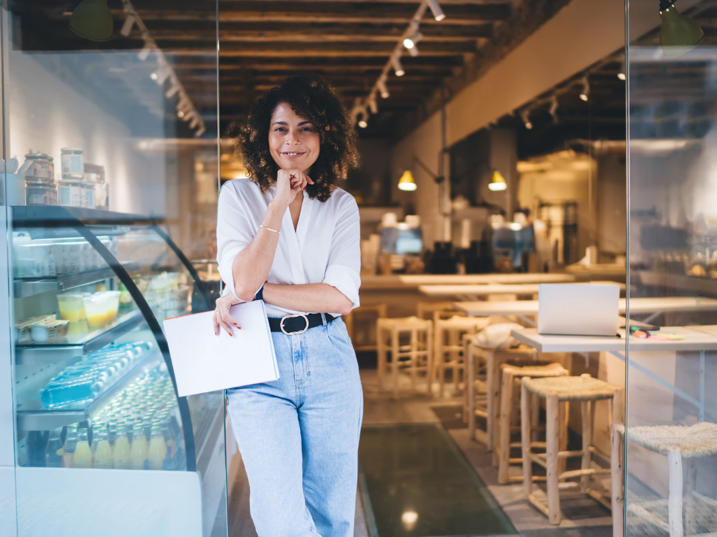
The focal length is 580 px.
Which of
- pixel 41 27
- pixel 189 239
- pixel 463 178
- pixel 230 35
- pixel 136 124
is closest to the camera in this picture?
pixel 41 27

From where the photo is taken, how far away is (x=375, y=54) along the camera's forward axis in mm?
6416

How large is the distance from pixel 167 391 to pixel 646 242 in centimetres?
194

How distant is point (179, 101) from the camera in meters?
3.10

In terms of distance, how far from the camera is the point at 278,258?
155 cm

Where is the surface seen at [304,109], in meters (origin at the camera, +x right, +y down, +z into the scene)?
(-0.14, -0.42, 1.53)

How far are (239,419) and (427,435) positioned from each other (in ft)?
9.49

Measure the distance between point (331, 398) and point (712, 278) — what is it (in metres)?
1.64

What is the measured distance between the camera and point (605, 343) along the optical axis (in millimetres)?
2797

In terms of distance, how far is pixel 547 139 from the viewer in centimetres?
554

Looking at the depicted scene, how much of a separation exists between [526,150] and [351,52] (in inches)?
85.1

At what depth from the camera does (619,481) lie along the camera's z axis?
2664 millimetres

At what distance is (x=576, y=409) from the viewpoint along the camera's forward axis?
386 centimetres

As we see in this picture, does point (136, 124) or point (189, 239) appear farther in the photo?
point (189, 239)

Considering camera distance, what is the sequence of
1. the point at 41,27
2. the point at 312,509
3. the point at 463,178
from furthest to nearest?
the point at 463,178 > the point at 41,27 > the point at 312,509

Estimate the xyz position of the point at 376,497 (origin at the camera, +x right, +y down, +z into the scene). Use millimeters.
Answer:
(97, 1223, 3110)

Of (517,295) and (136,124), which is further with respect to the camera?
(517,295)

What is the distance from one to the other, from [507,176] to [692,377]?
4963mm

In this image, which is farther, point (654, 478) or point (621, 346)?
point (621, 346)

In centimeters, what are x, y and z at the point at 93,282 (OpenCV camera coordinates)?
(-92, 5, 203)

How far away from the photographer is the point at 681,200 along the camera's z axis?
227cm

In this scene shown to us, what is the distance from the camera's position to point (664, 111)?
7.51 feet

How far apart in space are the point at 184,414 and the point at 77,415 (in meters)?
0.36
